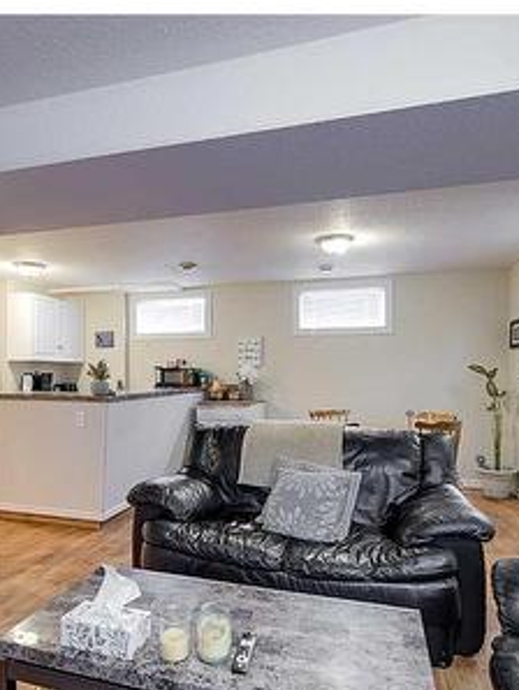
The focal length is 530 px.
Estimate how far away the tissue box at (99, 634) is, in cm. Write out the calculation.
Edge pixels: (60, 624), (149, 635)
Physical size ≈ 24.7 cm
Size in the image = √((149 - 60)² + (635 - 624)²) = 90 px
Depth = focal length · physical size / size in the image = 530 · 24.7 / 90 = 145.5 cm
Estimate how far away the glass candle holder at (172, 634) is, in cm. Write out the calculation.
Edge pixels: (174, 604), (174, 664)
Physical size ≈ 16.0 cm
Size in the image = 664 - 604 = 60 px
Depth = focal length · physical size / size in the image = 530 · 16.0 / 60 = 141.3 cm
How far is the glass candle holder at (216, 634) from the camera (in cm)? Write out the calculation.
Edge pixels: (213, 603), (213, 664)
Physical size ≈ 16.6 cm
Size in the image = 664 - 603 = 61 px
Depth = focal length · physical size / size in the image = 530 · 16.6 / 61 = 144.2 cm
